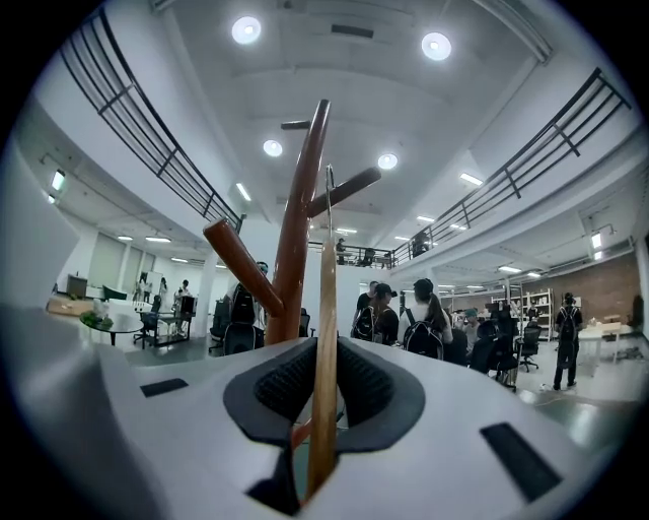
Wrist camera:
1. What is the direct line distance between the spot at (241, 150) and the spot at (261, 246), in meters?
3.28 metres
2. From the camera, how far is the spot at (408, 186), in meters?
5.06 metres
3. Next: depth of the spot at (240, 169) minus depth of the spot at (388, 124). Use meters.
1.35 metres
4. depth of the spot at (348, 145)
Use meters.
4.16 metres
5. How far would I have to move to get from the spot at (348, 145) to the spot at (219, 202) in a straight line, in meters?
4.35 metres
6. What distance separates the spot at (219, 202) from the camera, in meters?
3.88 metres
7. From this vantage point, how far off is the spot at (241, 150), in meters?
3.97 metres
